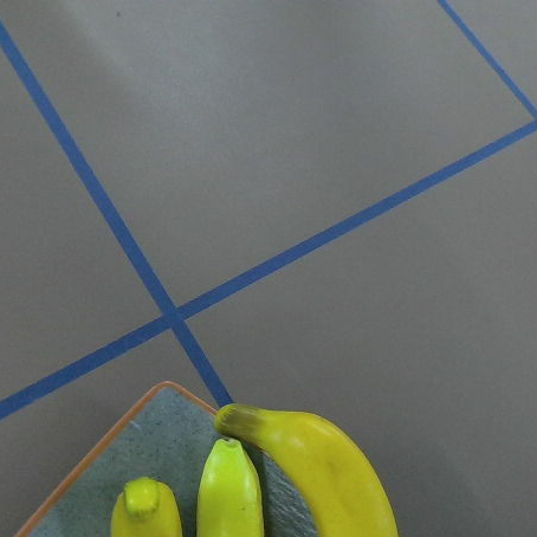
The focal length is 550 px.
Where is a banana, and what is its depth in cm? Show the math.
Pixel: (228, 508)
Edge pixels: (198, 503), (260, 503)
Size in pixels = 260 - 198 = 62 px
Physical size ≈ 3.1 cm
Distance from the camera = focal length × physical size / size in pixels = 550 × 3.1 / 62 = 27.5 cm
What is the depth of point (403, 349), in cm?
41.1
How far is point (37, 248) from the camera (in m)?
0.366
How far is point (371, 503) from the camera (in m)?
0.267
